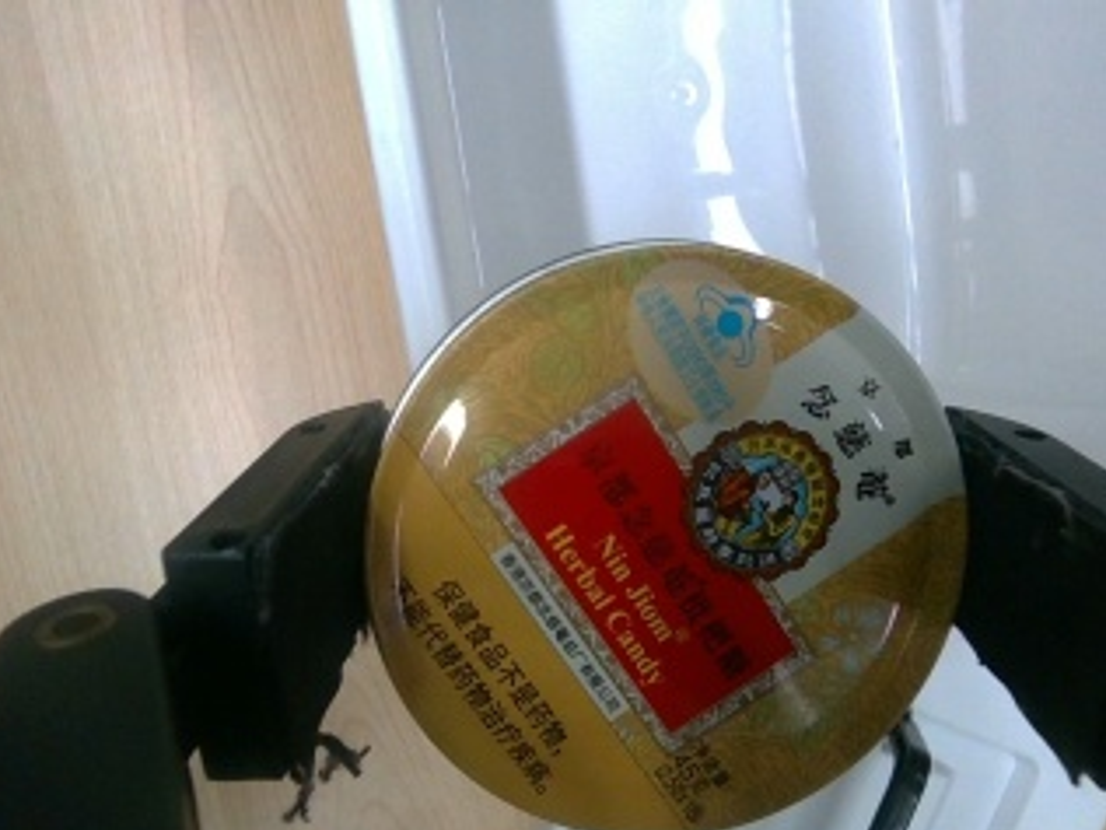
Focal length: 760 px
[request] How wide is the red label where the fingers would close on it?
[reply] about 0.014 metres
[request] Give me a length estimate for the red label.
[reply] about 0.033 metres
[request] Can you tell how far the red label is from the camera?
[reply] about 0.083 metres
